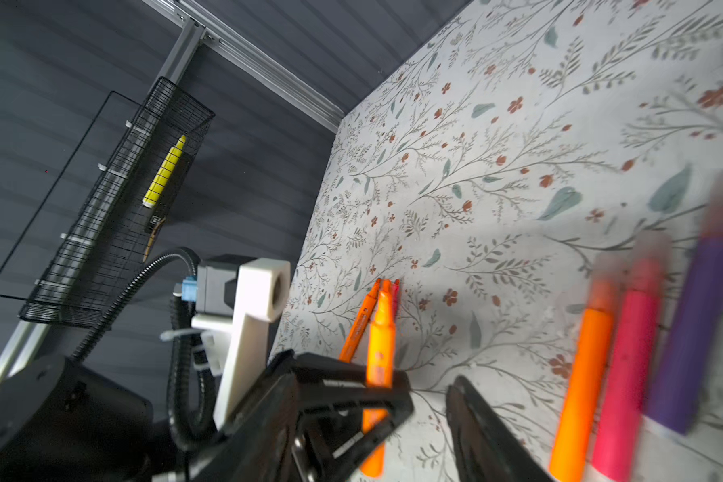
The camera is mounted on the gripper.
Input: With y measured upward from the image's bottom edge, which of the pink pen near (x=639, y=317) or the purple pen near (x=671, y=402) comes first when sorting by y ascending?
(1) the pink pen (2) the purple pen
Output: (2)
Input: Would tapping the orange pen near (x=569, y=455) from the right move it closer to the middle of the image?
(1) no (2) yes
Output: (2)
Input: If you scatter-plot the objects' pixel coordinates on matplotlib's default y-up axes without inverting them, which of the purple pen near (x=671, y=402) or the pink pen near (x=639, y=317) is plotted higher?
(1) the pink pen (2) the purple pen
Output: (2)
